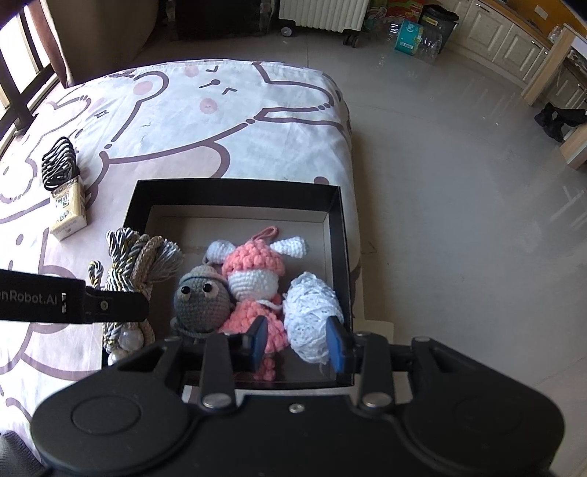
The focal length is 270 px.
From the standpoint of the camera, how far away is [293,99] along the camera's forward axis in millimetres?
405

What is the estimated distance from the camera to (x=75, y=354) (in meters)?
0.214

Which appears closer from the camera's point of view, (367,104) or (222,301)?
(222,301)

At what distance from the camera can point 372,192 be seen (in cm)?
56.8

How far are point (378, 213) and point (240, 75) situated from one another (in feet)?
1.274

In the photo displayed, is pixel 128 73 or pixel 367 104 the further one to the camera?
pixel 367 104

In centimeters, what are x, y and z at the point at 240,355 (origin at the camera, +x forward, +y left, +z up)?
(9.3, 2.1, -3.6)

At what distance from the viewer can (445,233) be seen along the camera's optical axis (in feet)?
1.811

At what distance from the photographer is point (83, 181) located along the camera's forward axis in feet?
0.978

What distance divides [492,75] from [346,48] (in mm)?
1132

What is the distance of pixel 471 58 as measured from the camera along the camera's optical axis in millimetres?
1177

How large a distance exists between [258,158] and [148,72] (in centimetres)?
37.0

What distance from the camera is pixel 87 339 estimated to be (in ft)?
0.734

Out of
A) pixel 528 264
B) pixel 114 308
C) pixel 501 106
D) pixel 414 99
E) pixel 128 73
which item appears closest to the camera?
pixel 114 308

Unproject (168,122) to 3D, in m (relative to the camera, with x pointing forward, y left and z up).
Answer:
(0.356, 0.203, 0.208)

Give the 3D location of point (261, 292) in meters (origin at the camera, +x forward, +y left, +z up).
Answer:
(0.226, 0.031, -0.032)

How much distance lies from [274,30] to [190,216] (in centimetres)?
108.8

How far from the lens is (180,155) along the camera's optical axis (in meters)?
0.329

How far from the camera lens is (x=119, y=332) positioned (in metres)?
0.145

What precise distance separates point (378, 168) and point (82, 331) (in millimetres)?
638

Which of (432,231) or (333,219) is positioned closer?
(333,219)

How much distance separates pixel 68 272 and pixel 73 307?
9.86 inches

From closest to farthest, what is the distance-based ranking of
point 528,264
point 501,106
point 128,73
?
point 128,73
point 528,264
point 501,106
